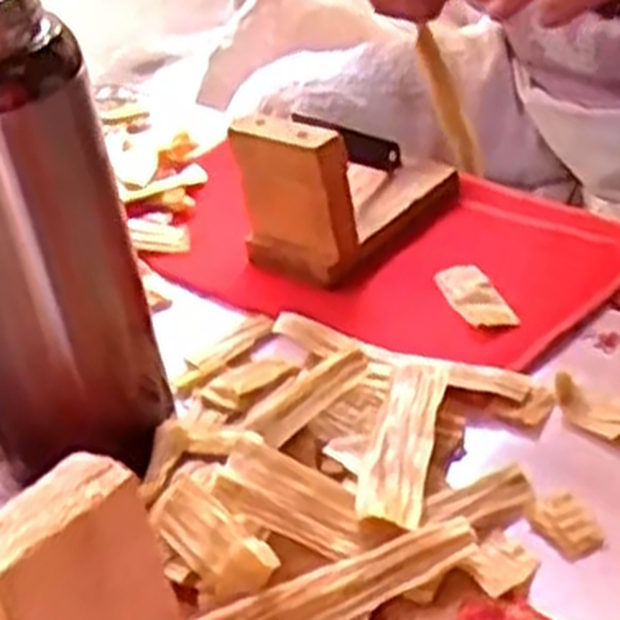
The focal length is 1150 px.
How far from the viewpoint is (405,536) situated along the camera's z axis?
16.46 inches

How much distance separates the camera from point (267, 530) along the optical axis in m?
0.423

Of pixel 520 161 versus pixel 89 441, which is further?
pixel 520 161

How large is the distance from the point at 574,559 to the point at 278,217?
0.746 ft

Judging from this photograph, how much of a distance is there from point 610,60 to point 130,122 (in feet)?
1.068

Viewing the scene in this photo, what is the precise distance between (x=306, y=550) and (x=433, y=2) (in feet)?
1.196

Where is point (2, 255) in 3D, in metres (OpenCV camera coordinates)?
(-0.114, -0.021, 0.433)

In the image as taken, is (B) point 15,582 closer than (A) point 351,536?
Yes

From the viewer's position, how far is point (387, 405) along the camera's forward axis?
47.4cm

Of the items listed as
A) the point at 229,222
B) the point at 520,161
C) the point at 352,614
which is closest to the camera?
the point at 352,614

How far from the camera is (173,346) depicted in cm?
56.3

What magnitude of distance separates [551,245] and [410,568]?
218mm

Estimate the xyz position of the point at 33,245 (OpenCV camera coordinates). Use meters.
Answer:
(-0.103, -0.024, 0.432)

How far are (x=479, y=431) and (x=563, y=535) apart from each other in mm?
68

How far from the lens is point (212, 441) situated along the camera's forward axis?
47.1cm

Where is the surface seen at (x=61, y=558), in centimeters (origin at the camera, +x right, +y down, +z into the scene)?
(-5.8, 5.7, 27.6)

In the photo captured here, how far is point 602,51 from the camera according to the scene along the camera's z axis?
754 mm

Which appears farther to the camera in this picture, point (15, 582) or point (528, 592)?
point (528, 592)

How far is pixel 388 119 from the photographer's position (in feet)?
2.656

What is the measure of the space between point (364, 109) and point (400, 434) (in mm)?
397

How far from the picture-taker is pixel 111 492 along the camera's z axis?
0.933 ft

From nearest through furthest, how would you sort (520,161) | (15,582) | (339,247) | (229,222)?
(15,582) → (339,247) → (229,222) → (520,161)

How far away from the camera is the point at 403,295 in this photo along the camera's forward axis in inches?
21.60
